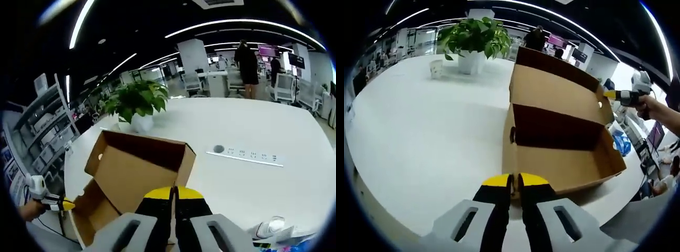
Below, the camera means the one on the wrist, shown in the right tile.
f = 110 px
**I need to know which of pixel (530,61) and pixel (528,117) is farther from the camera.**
pixel (530,61)

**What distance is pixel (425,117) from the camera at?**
228 millimetres

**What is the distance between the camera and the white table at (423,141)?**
181 millimetres

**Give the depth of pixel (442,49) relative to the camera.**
359 millimetres

